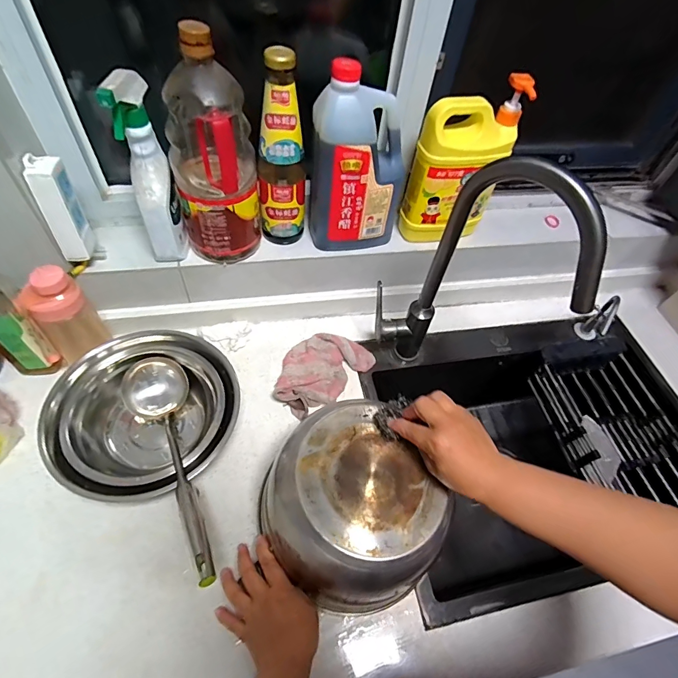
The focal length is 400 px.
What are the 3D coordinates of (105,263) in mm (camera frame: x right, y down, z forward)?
(-361, -116, 628)

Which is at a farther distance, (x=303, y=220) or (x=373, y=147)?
(x=303, y=220)

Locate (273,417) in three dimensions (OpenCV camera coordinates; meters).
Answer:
(-0.105, 0.126, 0.648)

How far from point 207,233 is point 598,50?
856mm

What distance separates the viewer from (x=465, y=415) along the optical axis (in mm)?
430

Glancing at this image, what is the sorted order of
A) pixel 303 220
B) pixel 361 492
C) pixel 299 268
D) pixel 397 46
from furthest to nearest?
pixel 299 268
pixel 303 220
pixel 397 46
pixel 361 492

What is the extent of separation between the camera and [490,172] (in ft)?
1.443

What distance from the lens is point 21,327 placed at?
57.1 cm

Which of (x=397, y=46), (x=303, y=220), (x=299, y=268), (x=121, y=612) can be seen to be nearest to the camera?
(x=121, y=612)

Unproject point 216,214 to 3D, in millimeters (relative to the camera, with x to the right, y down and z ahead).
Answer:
(-171, -174, 566)

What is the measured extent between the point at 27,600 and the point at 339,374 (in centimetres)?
49.6

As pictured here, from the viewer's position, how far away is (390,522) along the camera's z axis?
0.423m

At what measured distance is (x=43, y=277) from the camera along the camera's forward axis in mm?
520

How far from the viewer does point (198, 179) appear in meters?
0.534

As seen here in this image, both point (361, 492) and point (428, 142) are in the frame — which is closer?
point (361, 492)

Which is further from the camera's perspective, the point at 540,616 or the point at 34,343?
the point at 34,343

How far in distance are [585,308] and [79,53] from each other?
2126 millimetres

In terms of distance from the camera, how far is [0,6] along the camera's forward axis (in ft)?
1.445

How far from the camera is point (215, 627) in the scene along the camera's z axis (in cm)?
47.8

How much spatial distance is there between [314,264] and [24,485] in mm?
559

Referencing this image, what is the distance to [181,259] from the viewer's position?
25.01 inches

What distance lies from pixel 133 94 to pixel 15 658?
2.173 ft

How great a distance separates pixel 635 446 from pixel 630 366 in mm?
155
